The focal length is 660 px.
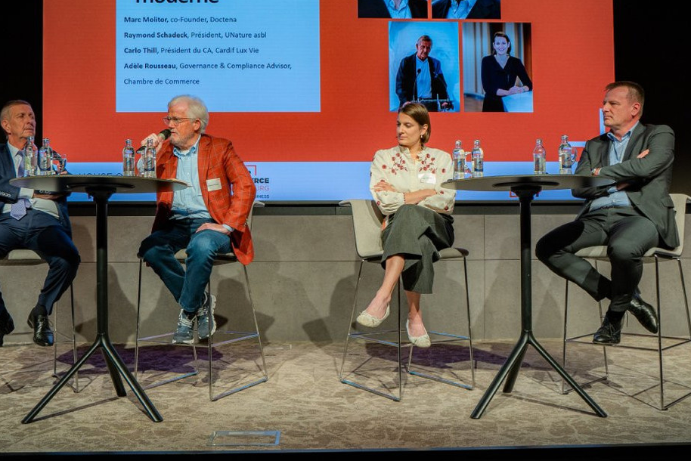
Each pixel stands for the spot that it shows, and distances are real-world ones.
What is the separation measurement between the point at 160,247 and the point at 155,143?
0.51 metres

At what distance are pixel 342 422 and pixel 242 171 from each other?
54.9 inches

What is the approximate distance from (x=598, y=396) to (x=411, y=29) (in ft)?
8.29

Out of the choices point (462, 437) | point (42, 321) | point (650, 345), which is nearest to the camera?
point (462, 437)

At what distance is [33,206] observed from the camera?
3306 mm

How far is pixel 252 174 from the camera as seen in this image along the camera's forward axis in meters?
4.29

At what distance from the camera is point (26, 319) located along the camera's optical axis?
4.26 meters

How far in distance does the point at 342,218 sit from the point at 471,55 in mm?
1362

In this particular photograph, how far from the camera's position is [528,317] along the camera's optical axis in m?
2.81

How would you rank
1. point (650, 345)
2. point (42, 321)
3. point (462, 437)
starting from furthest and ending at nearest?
point (650, 345)
point (42, 321)
point (462, 437)

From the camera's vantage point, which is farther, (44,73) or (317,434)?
(44,73)

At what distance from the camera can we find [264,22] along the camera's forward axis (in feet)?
14.0

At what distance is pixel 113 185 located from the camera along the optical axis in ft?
8.55

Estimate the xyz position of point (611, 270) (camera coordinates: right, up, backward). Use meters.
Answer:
(1.18, -0.17, -2.98)

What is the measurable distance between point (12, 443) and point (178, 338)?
0.86m

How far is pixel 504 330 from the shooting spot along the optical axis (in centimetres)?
444

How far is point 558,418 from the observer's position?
103 inches

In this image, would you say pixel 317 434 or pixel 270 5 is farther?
pixel 270 5

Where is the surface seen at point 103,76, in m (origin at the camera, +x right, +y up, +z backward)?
(-1.56, 0.99, -4.19)

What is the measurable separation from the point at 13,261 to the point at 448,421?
2.21 meters

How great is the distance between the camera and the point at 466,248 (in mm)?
4494

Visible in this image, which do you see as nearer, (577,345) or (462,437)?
(462,437)

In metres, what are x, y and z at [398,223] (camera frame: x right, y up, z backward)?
(0.25, 0.03, -3.14)
